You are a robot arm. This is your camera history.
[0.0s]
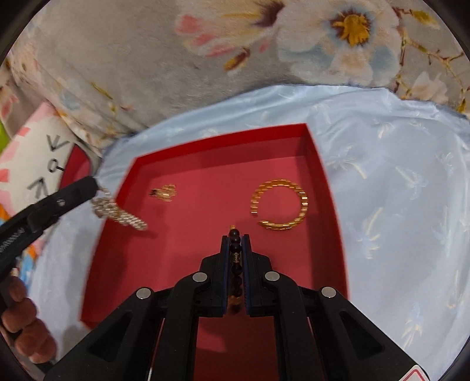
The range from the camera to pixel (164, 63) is 23.3 centimetres.
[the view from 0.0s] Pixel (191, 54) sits 22.3 centimetres from the camera.
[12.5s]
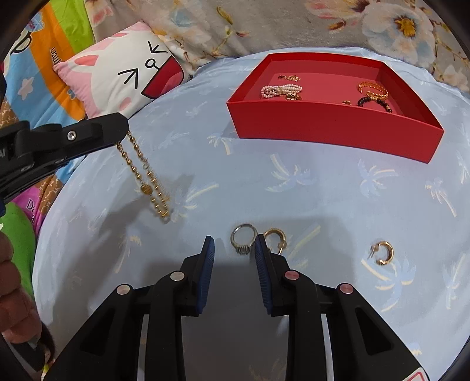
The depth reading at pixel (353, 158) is 14.9 centimetres.
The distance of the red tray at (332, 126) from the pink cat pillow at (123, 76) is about 51.8 centimetres.
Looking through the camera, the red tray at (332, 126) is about 14.7 centimetres away.
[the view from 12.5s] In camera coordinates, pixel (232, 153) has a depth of 19.6 centimetres.
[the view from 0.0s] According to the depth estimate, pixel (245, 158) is 23.0 centimetres from the camera.
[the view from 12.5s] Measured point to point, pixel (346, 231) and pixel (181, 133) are 24.9 centimetres apart.
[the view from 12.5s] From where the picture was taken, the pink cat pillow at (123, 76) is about 34.4 centimetres away.
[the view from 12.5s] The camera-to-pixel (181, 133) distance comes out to 25.6 centimetres.
